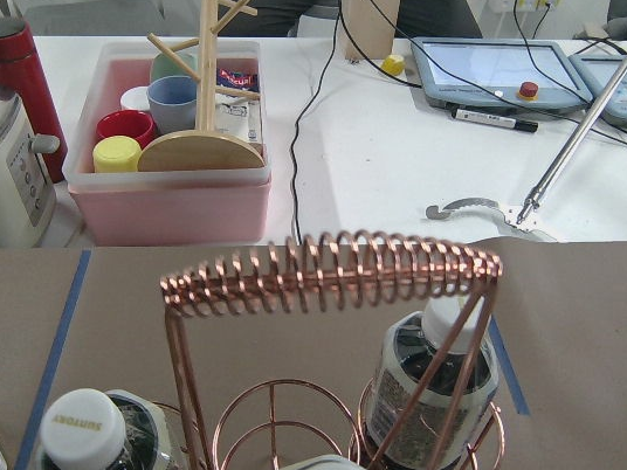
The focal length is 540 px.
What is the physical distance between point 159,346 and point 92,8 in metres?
1.86

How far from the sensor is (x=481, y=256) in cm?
15.3

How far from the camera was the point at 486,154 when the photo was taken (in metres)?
0.89

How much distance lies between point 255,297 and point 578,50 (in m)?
1.19

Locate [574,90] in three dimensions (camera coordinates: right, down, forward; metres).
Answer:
(0.466, -0.258, 0.979)

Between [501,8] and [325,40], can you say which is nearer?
[325,40]

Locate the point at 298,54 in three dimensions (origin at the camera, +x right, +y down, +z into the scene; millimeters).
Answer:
(-29, -364, 1086)

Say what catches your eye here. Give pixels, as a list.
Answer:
- copper wire rack (330,270)

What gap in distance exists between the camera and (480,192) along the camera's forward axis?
2.695 feet

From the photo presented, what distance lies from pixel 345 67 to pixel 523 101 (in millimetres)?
334

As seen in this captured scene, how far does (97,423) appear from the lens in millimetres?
222

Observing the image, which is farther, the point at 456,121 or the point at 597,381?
the point at 456,121

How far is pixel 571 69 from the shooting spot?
1.03 m

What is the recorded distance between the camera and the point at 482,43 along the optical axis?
1.08 meters

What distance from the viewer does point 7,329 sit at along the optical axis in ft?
1.60

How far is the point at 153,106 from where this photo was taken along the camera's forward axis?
717 millimetres

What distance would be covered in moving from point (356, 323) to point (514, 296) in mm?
164

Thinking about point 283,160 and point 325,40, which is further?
point 325,40
